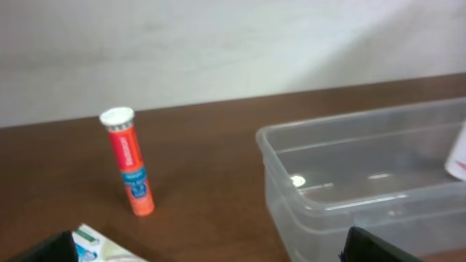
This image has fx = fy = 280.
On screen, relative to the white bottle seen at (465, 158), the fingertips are lower.
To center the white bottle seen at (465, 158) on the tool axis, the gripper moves 12 inches right and 3 inches down.
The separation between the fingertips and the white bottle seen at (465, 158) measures 15 inches.
